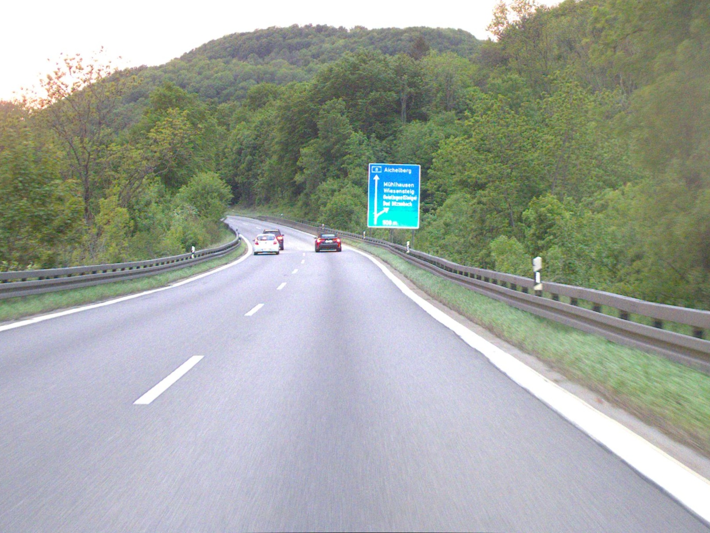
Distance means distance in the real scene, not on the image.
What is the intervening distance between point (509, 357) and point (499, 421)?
7.10 metres

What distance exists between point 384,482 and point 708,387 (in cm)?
392

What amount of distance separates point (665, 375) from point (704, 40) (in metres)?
20.9

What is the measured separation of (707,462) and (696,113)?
85.7ft

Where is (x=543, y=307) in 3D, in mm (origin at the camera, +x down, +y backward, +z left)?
(690, -25712, -3190)

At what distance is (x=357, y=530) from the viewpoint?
318 inches

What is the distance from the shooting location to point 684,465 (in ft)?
34.4

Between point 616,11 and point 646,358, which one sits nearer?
point 646,358

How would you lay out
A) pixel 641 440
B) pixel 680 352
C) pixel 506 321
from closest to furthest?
pixel 641 440, pixel 680 352, pixel 506 321

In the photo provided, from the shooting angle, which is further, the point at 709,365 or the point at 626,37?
the point at 626,37

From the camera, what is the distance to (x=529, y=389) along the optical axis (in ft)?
51.8

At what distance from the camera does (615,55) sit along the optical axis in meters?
39.4

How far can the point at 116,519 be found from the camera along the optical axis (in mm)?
8287

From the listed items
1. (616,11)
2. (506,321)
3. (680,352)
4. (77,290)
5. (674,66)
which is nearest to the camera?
(680,352)

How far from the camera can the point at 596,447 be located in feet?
37.6

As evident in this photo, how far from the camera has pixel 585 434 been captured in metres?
12.0

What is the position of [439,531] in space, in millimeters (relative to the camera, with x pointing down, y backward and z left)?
(1386, -7997, -443)

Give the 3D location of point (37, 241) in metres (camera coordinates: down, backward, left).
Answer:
(-0.77, -46.74, 9.77)

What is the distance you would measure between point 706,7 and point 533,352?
68.1 feet

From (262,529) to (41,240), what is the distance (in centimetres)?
3996

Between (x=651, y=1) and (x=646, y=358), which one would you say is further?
(x=651, y=1)

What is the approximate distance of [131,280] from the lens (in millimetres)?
45961

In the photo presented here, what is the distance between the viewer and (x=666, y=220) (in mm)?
44397
